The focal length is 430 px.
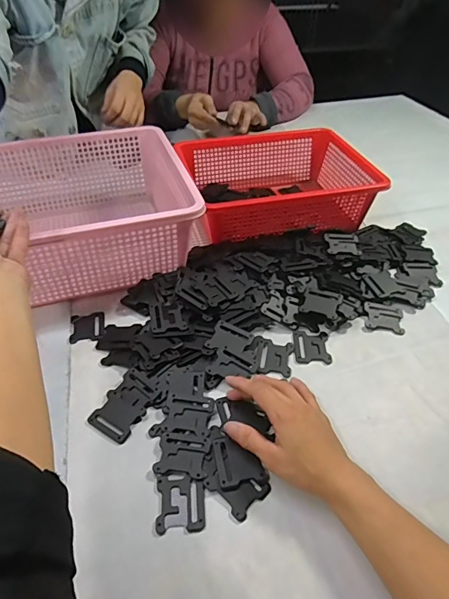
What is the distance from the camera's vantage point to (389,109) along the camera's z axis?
118.4 cm

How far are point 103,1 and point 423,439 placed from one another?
88.9cm

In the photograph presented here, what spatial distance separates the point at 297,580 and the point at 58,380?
32.4 centimetres

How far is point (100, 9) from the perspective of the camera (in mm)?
794

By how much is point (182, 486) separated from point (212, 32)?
1.213 meters

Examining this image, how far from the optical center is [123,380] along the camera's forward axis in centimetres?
49.0

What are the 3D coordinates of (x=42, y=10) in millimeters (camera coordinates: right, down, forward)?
(-301, -477, 703)

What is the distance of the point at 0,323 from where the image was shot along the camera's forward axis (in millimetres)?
310

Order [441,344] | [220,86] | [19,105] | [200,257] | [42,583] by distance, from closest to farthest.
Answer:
[42,583], [441,344], [200,257], [19,105], [220,86]

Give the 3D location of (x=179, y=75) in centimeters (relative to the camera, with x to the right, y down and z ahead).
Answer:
(-12.4, -62.4, 118.4)

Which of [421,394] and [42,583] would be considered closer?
[42,583]

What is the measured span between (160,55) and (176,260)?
0.807 meters

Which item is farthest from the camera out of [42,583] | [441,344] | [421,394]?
[441,344]

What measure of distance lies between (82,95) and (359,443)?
2.791ft

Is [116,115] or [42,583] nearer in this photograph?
[42,583]

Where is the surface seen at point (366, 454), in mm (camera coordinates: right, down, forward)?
(144, 156, 429)

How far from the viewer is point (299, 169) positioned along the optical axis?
0.865 metres

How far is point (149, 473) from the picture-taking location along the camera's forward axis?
413mm

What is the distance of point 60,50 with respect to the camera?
75.8cm

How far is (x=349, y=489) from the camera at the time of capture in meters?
0.357

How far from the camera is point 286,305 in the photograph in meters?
0.569

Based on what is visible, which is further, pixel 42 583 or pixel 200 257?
pixel 200 257

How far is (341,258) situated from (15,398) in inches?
19.20
